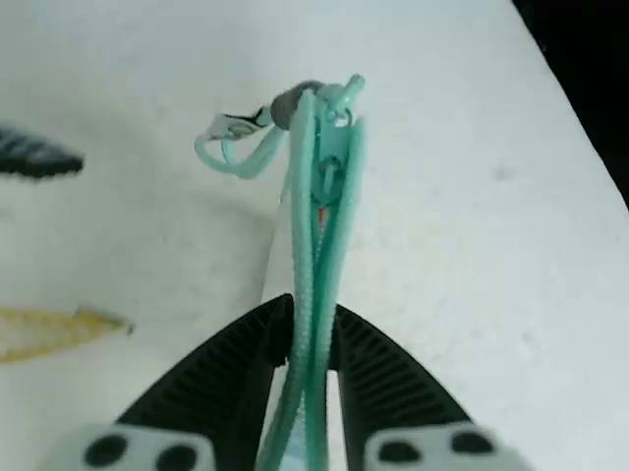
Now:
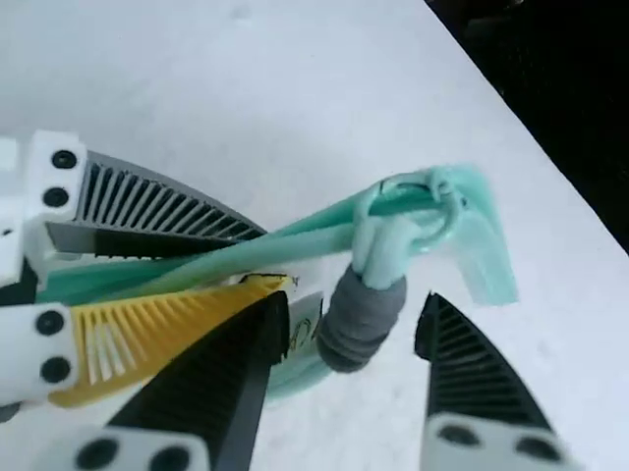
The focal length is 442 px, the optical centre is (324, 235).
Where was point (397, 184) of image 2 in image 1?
moved
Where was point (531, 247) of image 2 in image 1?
[524, 214]
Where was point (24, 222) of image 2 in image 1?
out of view
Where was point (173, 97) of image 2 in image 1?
[148, 25]
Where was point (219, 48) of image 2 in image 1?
out of view
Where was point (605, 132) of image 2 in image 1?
out of view
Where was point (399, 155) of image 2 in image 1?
[397, 104]
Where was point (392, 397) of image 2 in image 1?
hidden
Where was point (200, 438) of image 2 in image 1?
on the gripper
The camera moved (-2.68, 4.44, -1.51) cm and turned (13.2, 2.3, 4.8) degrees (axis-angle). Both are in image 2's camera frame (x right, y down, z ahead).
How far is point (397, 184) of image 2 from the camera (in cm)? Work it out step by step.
Match in image 1: it moved, so can't triangulate
Depth by eye ≈ 11.6 cm
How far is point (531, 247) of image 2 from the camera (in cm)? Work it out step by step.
Match in image 1: (524, 214)
Lens distortion: small
Without the rotation = (524, 214) rotated by (-13.2, -2.3, -4.8) degrees = (507, 300)
Parallax in y = 300 - 247 = 53 px
Pixels from centre = 300 - 235 = 65 px
Depth = (focal length · move down - pixels from centre · move ahead) / parallax = (442 · 4.44 - 65 · (-1.51)) / 53 = (1962.48 - (-98.15)) / 53 = 2060.63 / 53 = 38.9 cm
